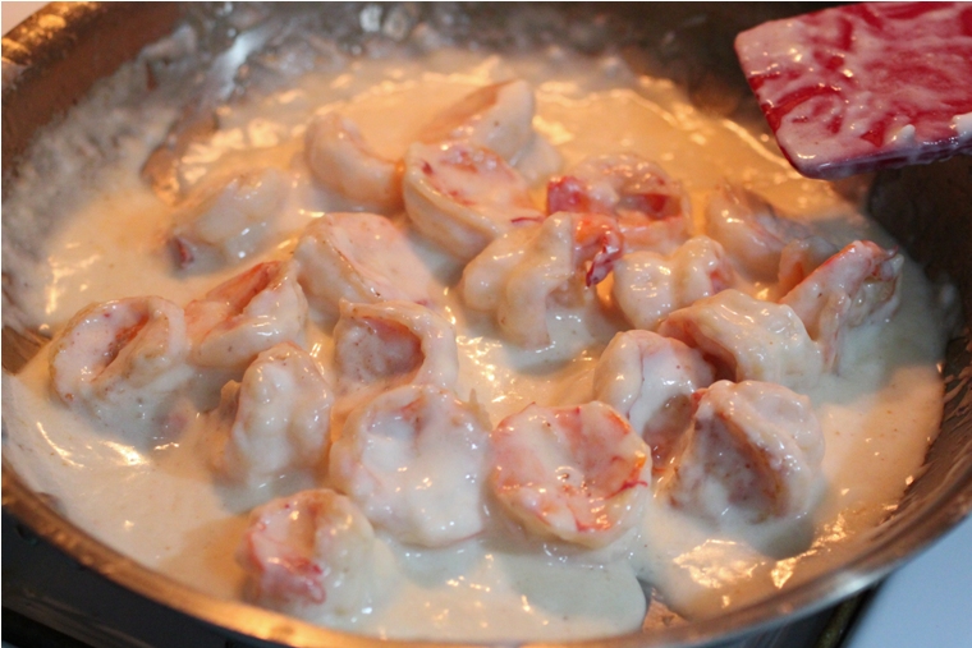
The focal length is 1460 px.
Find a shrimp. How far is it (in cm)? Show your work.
Position in the image: (748, 339)
Edges: (672, 313), (821, 364)
Size in the image = √((821 - 672)² + (364 - 313)²) = 157 px
Physical size ≈ 4.2 cm
Depth = focal length · physical size / size in the image = 1460 · 4.2 / 157 = 39.1 cm
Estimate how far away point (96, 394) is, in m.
0.382
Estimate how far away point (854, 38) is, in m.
0.428
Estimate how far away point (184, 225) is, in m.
0.430
